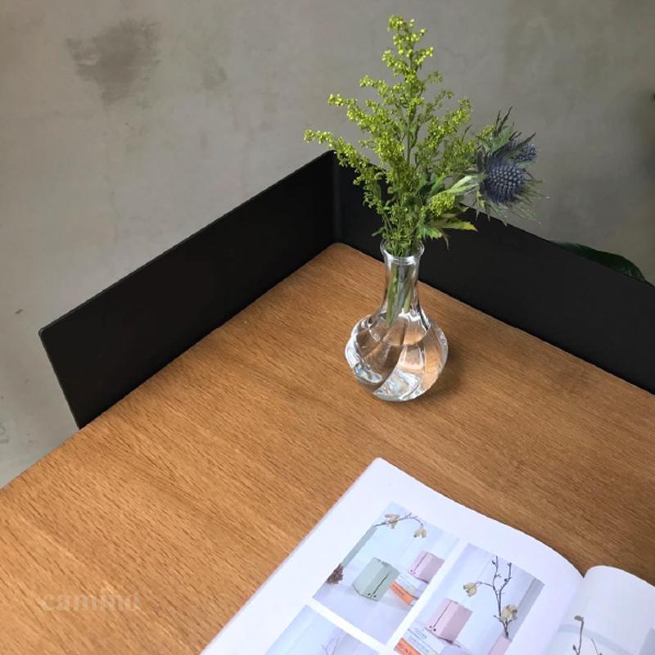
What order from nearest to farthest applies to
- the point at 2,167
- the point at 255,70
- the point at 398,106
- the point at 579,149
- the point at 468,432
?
the point at 398,106 < the point at 468,432 < the point at 2,167 < the point at 255,70 < the point at 579,149

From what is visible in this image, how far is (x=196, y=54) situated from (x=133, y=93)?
0.37 feet

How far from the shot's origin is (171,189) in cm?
126

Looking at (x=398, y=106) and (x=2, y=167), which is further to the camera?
(x=2, y=167)

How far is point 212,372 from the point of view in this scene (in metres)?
0.93

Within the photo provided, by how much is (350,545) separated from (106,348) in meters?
0.34

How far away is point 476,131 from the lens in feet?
5.24

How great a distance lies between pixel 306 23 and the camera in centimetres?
125

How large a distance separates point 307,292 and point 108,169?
372 mm

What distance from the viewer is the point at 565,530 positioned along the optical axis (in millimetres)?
768

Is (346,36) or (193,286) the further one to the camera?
(346,36)

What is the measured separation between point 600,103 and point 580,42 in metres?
0.18

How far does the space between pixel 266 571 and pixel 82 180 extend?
0.67 m

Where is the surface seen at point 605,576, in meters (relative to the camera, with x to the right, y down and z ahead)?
(0.24, 0.22, 0.69)

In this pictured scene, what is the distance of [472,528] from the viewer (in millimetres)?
763

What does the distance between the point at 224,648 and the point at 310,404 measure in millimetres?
287

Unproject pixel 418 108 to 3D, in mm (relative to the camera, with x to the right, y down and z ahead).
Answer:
(172, -413, 1488)

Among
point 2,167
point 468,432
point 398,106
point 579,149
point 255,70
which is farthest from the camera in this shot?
point 579,149

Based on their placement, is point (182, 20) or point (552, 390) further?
point (182, 20)

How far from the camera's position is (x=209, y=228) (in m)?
0.92

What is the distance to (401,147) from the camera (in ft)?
2.31

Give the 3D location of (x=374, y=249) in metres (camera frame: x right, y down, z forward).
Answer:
(0.06, -0.11, 1.07)

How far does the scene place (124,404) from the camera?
2.94 ft
